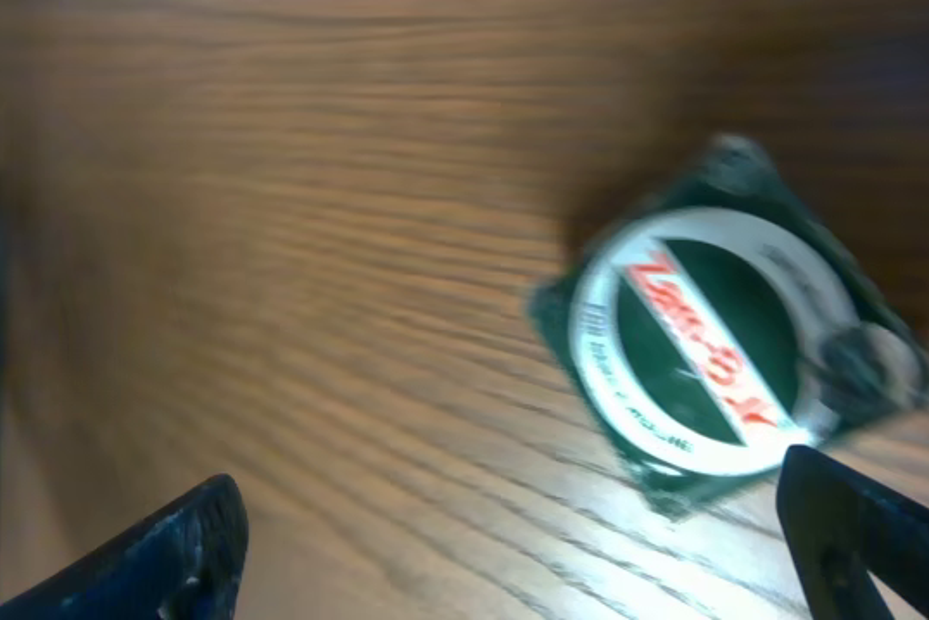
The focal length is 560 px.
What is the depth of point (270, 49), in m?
0.210
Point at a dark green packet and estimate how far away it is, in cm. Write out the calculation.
Pixel: (733, 344)
Opposite edges: (610, 440), (845, 252)
Apparent size = sqrt((845 - 610)^2 + (440 - 252)^2) = 301 px
Real size: about 6.2 cm
Depth = focal length * real size / apparent size = 560 * 6.2 / 301 = 11.5 cm
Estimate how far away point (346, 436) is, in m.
0.205
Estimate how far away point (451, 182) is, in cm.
17.5
